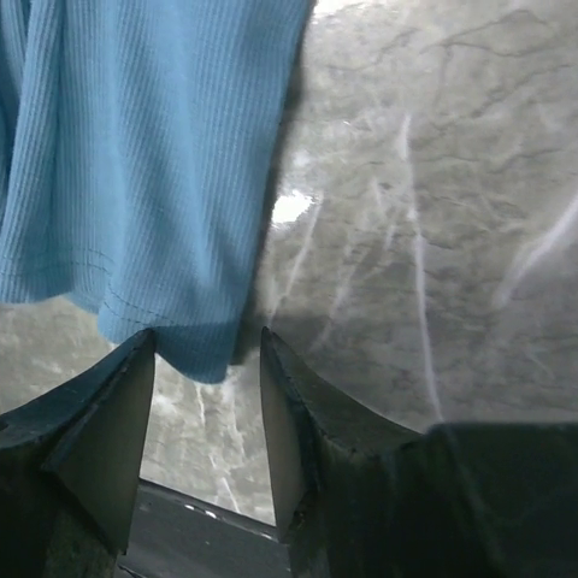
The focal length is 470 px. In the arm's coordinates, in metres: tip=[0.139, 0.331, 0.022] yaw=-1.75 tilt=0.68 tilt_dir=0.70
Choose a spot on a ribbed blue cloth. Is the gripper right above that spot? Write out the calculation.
Ribbed blue cloth: at (86, 141)
Spot straight below the gripper: (206, 344)
Offset right in the image ≈ -0.047 m
Offset up in the image ≈ 0.058 m
Image right, in the arm's axes = (cos(yaw), sin(yaw)) = (cos(-1.75), sin(-1.75)) = (-0.178, -0.984)
Image up, in the arm's axes = (-sin(yaw), cos(yaw)) = (0.984, -0.178)
Move = offset right * image right + offset up * image up = -0.047 * (-0.178, -0.984) + 0.058 * (0.984, -0.178) = (0.065, 0.036) m
Target = tip + move = (0.139, 0.331) + (0.065, 0.036) = (0.204, 0.367) m
Length of the move = sqrt(0.065^2 + 0.036^2) = 0.074 m
Lined up (within 0.02 m)? 0.074 >= 0.02, so no
